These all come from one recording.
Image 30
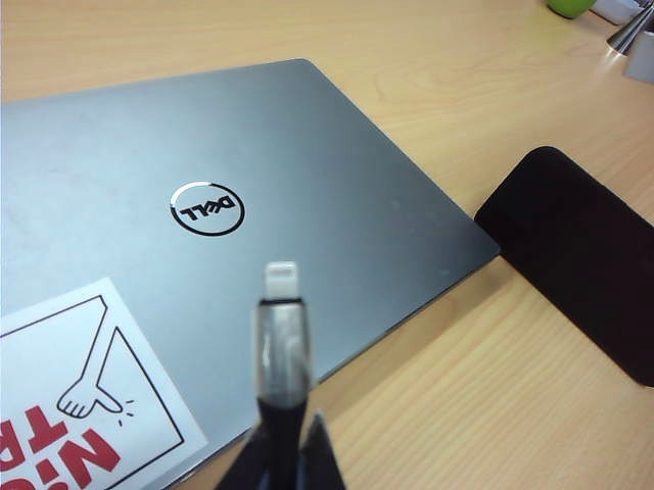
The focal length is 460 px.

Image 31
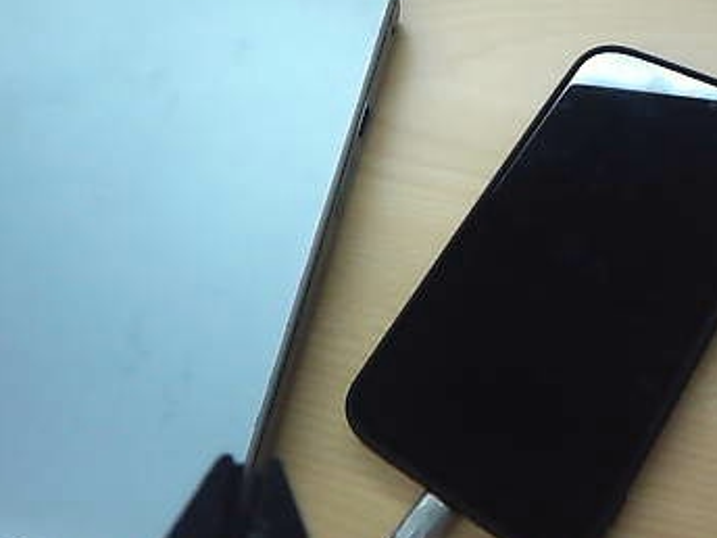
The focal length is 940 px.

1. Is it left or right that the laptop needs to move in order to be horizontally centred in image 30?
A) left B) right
B
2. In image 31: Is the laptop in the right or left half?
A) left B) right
A
